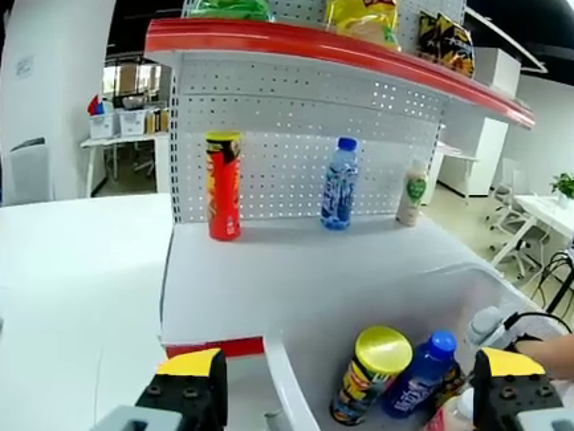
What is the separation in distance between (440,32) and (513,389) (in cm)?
70.5

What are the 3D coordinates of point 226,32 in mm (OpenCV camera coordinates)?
(-76, -191, 247)

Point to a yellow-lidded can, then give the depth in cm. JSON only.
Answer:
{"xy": [367, 373], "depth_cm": 27.8}

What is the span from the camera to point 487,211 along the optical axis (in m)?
3.320

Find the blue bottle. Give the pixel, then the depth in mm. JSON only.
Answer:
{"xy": [418, 375], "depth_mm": 306}

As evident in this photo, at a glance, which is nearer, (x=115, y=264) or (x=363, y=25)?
(x=363, y=25)

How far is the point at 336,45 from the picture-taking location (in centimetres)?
27.5

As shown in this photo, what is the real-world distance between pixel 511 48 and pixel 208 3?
16.754 ft

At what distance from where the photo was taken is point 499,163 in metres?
3.862

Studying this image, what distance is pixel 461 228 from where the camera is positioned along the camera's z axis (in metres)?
2.815

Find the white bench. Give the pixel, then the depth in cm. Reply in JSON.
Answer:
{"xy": [314, 276], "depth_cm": 48.3}

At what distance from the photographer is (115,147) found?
3.071 meters

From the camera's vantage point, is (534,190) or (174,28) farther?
(534,190)

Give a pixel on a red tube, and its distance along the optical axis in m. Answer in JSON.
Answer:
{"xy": [223, 186], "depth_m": 0.513}

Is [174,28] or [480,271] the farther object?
[480,271]

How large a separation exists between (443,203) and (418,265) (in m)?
3.538

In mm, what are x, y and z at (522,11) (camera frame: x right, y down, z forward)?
(2716, -2677, 1810)

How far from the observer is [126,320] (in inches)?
20.95

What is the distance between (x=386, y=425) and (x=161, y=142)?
251.8cm

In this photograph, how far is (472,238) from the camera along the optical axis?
259.7 centimetres

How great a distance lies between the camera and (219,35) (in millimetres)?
247
